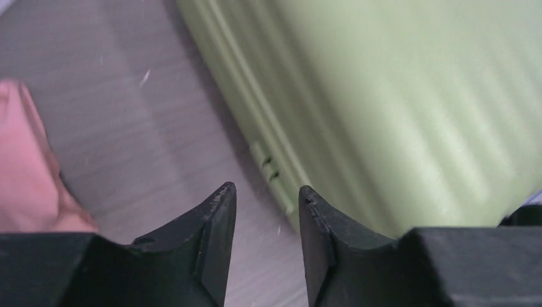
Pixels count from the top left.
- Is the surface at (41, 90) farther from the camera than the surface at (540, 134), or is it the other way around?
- the surface at (41, 90)
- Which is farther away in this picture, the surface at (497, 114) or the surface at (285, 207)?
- the surface at (285, 207)
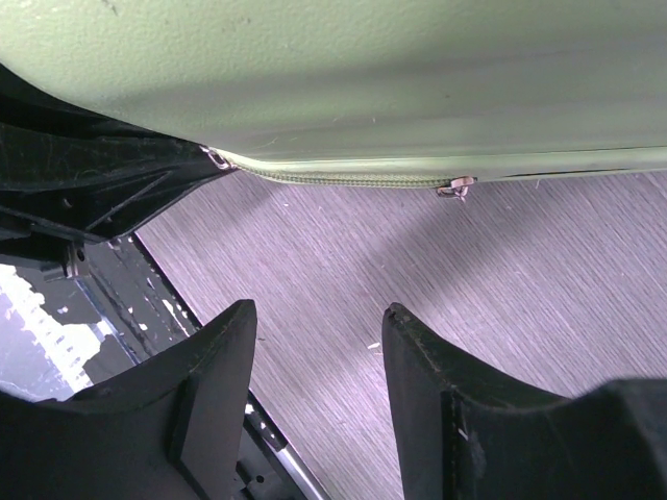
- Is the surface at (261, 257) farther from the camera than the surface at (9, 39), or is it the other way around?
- the surface at (261, 257)
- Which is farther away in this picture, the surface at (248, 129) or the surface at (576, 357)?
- the surface at (576, 357)
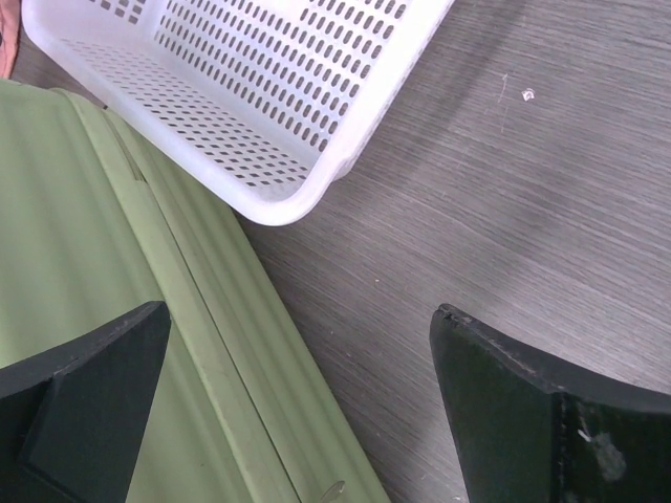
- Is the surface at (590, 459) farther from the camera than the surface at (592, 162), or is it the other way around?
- the surface at (592, 162)
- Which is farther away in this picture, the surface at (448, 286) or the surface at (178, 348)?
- the surface at (448, 286)
